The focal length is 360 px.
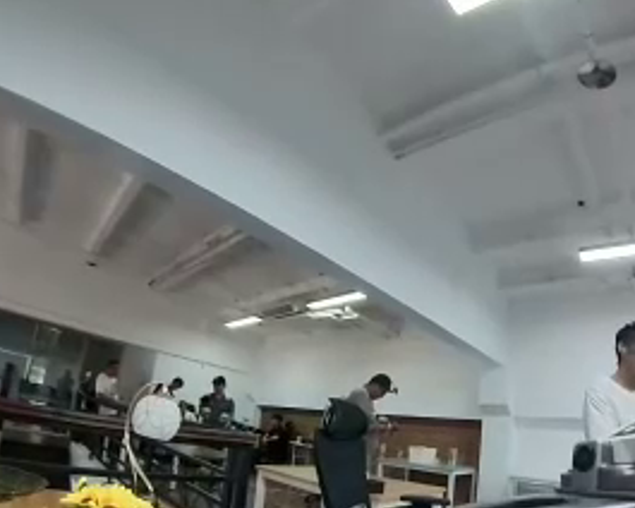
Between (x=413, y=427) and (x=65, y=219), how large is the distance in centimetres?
591.7

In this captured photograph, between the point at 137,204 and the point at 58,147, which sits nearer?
the point at 58,147

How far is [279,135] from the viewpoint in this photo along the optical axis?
2.38 m

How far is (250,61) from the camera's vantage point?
2364 millimetres

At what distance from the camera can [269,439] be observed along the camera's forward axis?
4954mm

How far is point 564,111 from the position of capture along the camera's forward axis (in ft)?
7.85

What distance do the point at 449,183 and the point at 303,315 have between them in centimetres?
319.0

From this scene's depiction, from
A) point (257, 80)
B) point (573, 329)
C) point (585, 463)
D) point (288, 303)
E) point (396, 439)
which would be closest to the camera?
point (585, 463)

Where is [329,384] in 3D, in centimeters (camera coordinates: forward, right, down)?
(543.8, 15.9, 202.9)

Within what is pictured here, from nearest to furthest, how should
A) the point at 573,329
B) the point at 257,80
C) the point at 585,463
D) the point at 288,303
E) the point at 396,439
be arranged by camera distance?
the point at 585,463 < the point at 257,80 < the point at 573,329 < the point at 396,439 < the point at 288,303

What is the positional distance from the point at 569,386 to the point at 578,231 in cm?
176.7

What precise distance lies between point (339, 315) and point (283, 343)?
1172 millimetres

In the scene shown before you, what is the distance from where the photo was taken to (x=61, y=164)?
416.3 centimetres

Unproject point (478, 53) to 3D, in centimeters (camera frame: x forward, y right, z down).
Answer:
(236.0, 104.4, -144.6)

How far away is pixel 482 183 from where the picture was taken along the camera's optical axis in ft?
10.78

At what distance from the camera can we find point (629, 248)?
245.2 centimetres

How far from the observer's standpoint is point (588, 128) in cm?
243.1

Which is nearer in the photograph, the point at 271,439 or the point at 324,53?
the point at 324,53

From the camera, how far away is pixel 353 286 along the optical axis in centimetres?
268.0

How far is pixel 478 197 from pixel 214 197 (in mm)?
2579

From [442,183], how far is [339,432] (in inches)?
106.56

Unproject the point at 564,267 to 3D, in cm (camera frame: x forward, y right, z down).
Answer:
(368.1, 282.5, 1.9)

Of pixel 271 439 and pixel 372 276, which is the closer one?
pixel 372 276
